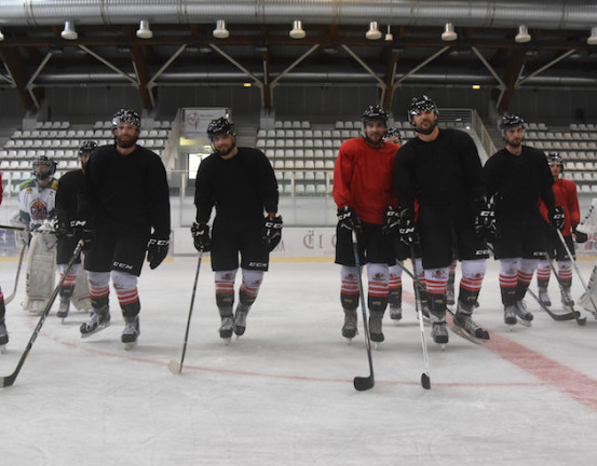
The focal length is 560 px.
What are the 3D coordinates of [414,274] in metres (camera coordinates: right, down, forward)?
(0.79, 0.28, 3.82)

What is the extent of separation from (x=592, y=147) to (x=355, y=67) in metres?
8.06

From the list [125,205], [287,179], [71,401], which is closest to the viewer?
[71,401]

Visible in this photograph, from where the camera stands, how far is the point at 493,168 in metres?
4.63

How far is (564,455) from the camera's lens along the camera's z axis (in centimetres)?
195

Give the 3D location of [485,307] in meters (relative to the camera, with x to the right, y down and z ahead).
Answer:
(1.92, 0.77, 5.73)

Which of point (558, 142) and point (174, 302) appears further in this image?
point (558, 142)

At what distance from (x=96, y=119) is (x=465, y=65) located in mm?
12963

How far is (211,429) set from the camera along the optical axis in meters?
2.28

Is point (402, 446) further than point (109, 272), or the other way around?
point (109, 272)

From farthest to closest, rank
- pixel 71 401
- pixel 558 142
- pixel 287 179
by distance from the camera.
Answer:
pixel 558 142
pixel 287 179
pixel 71 401

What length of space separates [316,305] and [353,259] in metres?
2.07

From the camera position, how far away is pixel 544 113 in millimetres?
20297

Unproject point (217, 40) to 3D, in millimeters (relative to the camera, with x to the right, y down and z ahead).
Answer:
(-2280, -5439, 15673)

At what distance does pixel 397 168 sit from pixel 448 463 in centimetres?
231

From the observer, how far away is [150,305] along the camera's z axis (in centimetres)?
613

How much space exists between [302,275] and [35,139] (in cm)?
1259

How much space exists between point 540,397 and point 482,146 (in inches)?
628

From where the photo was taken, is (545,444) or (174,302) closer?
(545,444)

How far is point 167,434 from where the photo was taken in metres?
2.24

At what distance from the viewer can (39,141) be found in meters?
17.7

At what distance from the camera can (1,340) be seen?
382 cm

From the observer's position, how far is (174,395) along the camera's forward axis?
2.79 m
